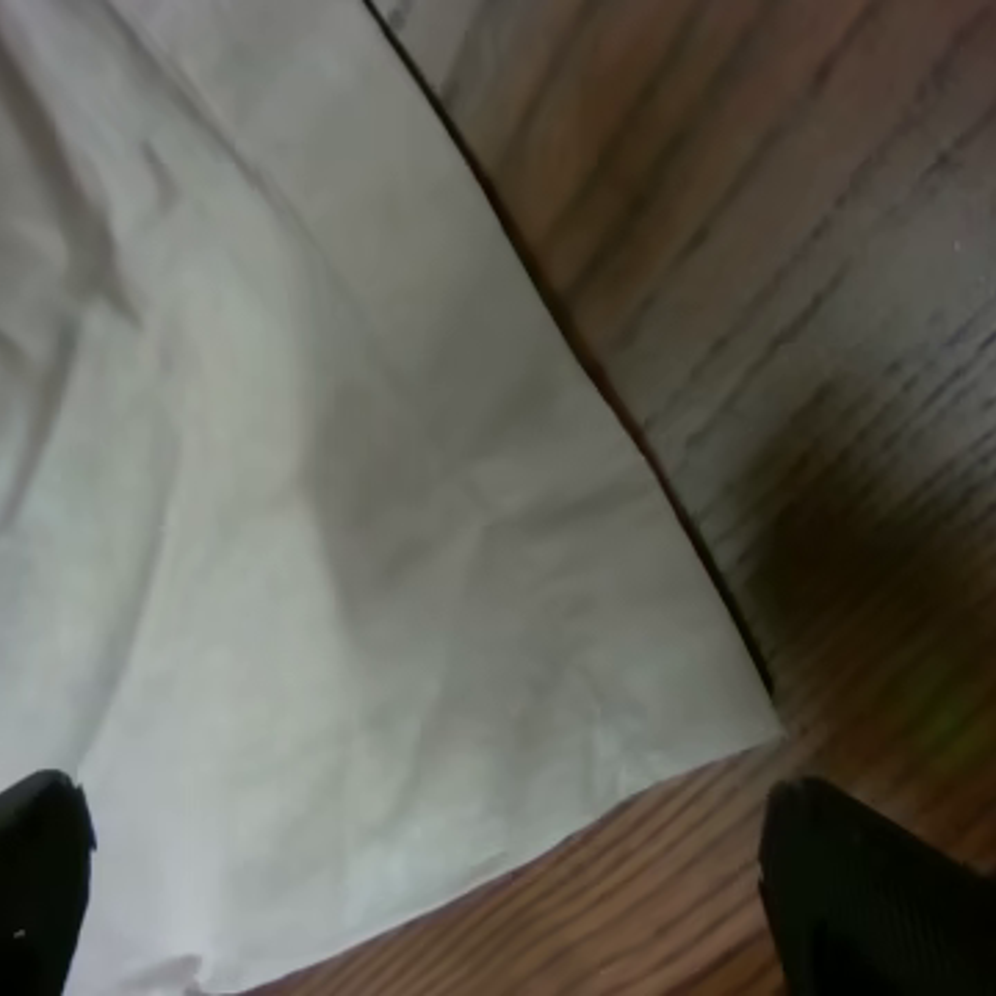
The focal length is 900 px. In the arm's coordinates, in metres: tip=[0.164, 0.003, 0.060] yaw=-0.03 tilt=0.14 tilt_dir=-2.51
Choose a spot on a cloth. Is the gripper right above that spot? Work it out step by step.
Cloth: pixel (128, 485)
Where the gripper would land: (472, 491)
Offset right in the picture ~ -0.064 m
Offset up in the picture ~ -0.004 m
Picture right, in the arm's axes = (cos(yaw), sin(yaw)) = (cos(-0.03), sin(-0.03)) = (1.000, -0.030)
Picture up, in the arm's axes = (-sin(yaw), cos(yaw)) = (0.030, 1.000)
Move = offset right * picture right + offset up * picture up = -0.064 * (1.000, -0.030) + (-0.004) * (0.030, 1.000) = (-0.064, -0.002) m
New position = tip + move = (0.164, 0.003) + (-0.064, -0.002) = (0.100, 0.001) m
Distance to move = sqrt((-0.064)**2 + (-0.002)**2) = 0.064 m
Lined up (within 0.02 m)? 0.064 >= 0.02, so no
